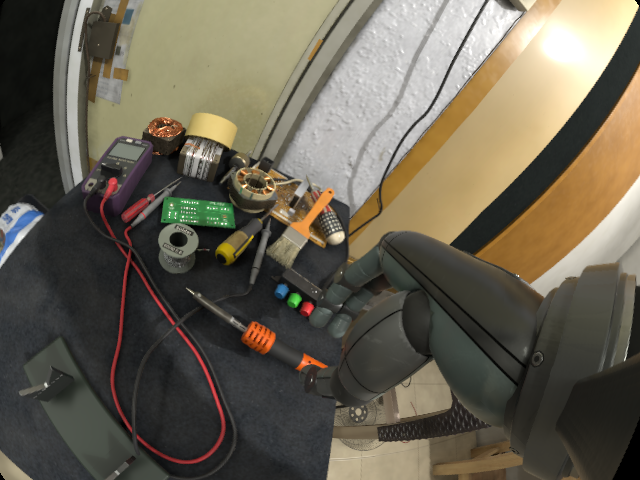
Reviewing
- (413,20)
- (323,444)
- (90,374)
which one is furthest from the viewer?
(413,20)

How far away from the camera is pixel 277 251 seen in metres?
0.301

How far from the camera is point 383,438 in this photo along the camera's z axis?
493 mm

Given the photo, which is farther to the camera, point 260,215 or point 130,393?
point 260,215

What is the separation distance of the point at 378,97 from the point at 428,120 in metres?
0.110

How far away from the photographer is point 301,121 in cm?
41.3

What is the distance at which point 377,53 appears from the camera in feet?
1.037

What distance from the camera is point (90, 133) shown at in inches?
15.68

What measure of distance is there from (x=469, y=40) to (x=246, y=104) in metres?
0.446

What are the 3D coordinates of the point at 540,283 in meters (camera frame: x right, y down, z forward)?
(1.029, 0.203, 0.763)

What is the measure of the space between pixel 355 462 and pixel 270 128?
4.106ft

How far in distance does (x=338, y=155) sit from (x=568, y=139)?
0.629 m

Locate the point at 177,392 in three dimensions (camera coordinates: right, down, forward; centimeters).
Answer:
(-12.3, 13.2, 15.1)

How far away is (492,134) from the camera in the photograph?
1.266 feet

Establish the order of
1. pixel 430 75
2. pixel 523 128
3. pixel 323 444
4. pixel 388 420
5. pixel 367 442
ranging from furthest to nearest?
pixel 367 442, pixel 388 420, pixel 523 128, pixel 430 75, pixel 323 444

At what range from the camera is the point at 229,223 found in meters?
0.285

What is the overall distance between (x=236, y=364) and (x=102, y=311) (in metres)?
0.142

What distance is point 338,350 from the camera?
0.869ft

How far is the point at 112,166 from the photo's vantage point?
19.9cm

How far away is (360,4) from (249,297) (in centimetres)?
47.1

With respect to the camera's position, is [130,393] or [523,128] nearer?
[130,393]

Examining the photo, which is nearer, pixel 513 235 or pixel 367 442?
pixel 513 235

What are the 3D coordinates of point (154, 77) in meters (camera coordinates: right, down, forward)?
(-0.349, -0.342, 0.334)
